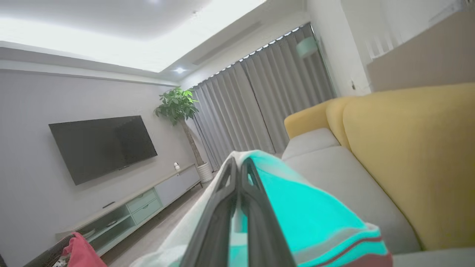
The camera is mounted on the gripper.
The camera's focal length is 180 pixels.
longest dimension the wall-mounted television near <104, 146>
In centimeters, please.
118 cm
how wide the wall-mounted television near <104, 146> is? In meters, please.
0.72 m
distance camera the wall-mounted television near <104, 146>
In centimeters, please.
229 cm
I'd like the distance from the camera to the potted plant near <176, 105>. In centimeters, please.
348 cm
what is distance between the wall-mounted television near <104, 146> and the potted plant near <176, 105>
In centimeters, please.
152 cm
